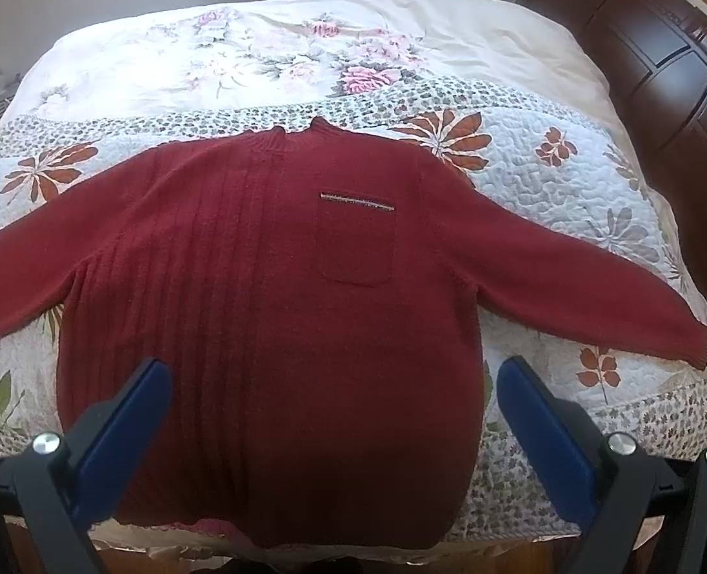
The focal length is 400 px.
how far between the surface at column 455, row 416 and the surface at column 492, row 39
Measure in cm. Leave out the unit.
101.4
how far between the surface at column 382, row 18 and the surface at column 87, row 310
Measure in cm. Leave out the unit.
111.9
how far between the surface at column 436, row 376 and the surface at column 640, row 68
Measure in cm. Leave out the unit.
109.2
Is it the surface at column 382, row 18 or the surface at column 436, row 376 that's closer to the camera?
surface at column 436, row 376
Pick the farther one: the surface at column 452, row 397 or the surface at column 492, row 39.
surface at column 492, row 39
Find the distance between the surface at column 87, row 310 and the camera. Measure in cm. Leave out the unit.
34.8
